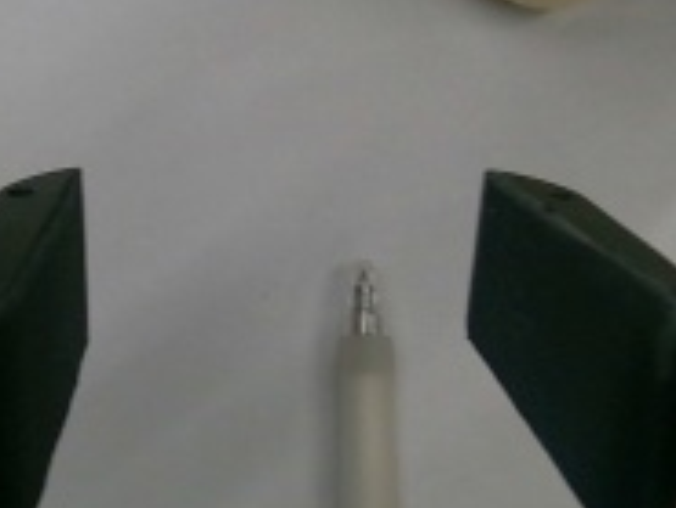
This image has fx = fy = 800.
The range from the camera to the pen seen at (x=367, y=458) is 16.4 centimetres.
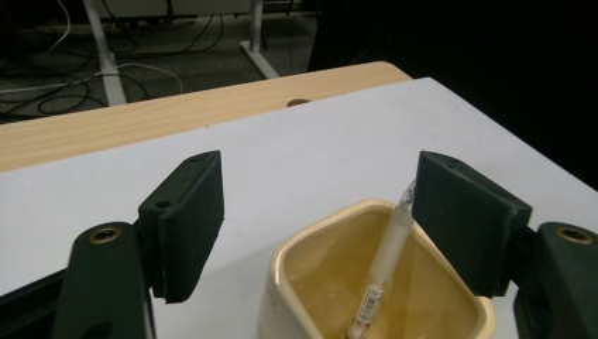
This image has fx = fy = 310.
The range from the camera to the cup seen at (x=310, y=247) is 15.7 centimetres.
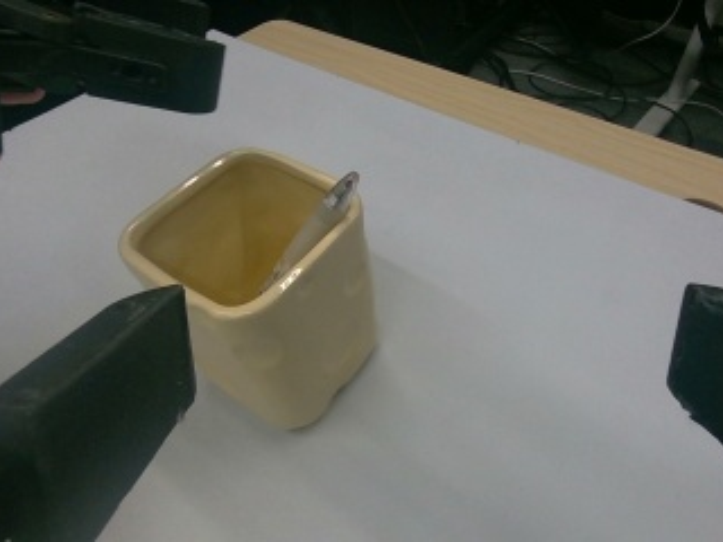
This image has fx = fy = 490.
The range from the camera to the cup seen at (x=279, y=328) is 18.6 centimetres.
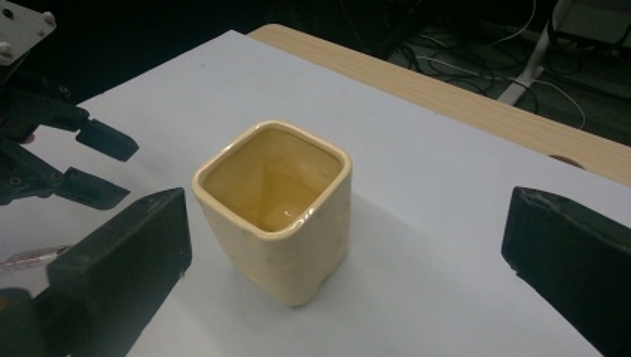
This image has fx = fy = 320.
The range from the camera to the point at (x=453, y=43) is 177.0 centimetres.
